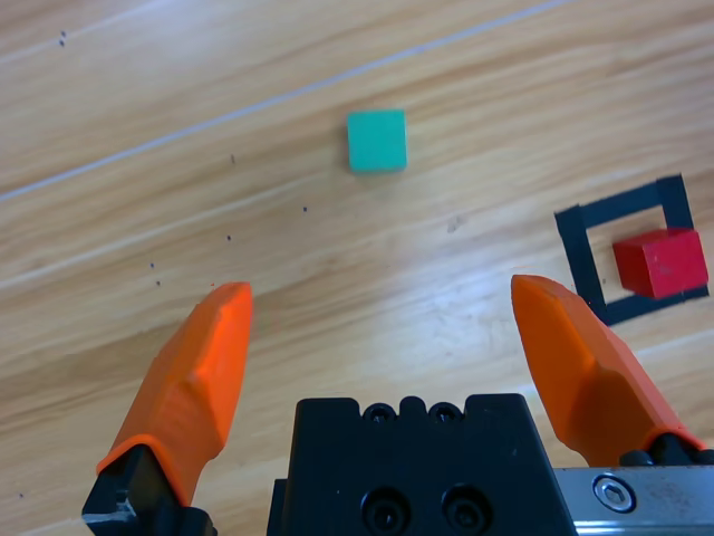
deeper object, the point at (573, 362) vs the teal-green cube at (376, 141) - the teal-green cube at (376, 141)
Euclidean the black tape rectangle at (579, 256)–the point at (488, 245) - 2.9 inches
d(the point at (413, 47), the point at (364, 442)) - 13.2 inches
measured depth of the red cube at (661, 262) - 12.2 inches
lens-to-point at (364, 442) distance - 2.8 inches
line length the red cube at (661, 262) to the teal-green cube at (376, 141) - 8.7 inches
